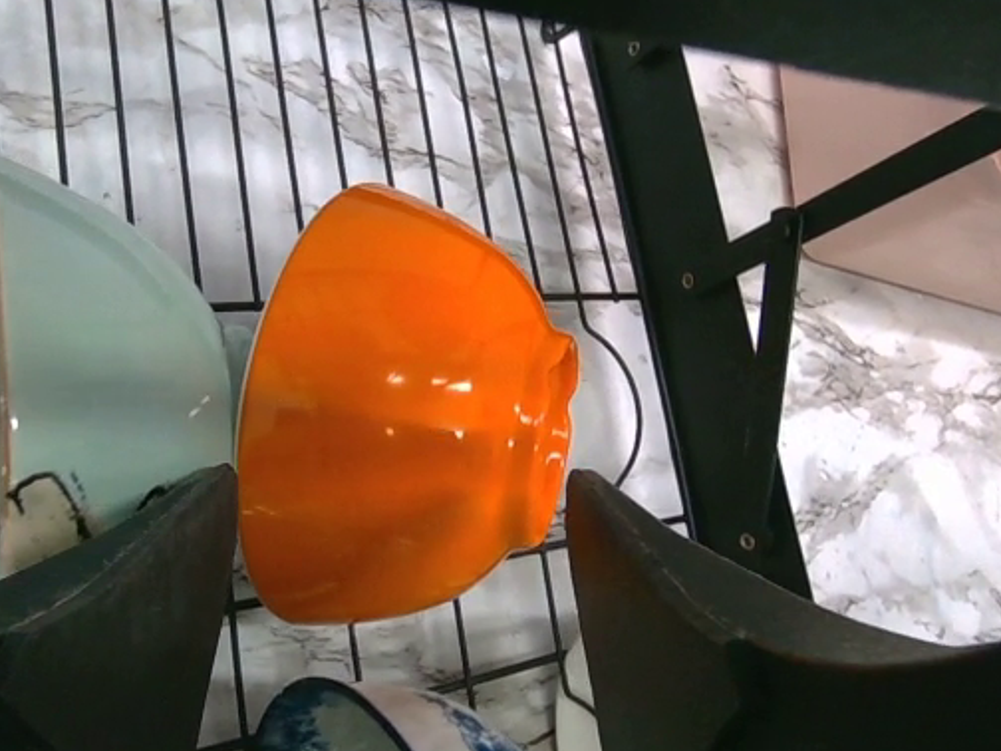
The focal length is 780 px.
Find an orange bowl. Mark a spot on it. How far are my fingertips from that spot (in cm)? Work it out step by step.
Where the fingertips would meet: pixel (400, 488), depth ≈ 14.9 cm
Orange bowl: pixel (404, 434), depth ≈ 16.4 cm
Ahead = object depth - fingertip depth = 16.4 - 14.9 = 1.5 cm
Right of the fingertips ≈ 0.0 cm
Down from the fingertips ≈ -0.9 cm
Straight-line distance = sqrt(ahead^2 + right^2 + down^2) = sqrt(1.5^2 + 0.0^2 + (-0.9)^2) = 1.7 cm
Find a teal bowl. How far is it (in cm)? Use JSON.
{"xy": [78, 330], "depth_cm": 13.1}
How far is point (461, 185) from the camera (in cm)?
31.8
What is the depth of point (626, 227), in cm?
32.2
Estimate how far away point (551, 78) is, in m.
0.35
